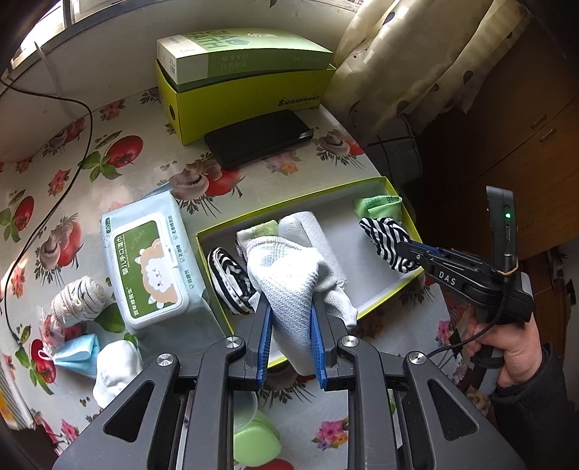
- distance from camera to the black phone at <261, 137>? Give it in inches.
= 12.2
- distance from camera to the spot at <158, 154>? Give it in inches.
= 10.6
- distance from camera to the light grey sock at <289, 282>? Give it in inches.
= 4.3
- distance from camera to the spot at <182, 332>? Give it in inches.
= 6.8
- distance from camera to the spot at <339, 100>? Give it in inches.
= 14.8
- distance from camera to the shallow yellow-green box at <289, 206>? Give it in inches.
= 10.3
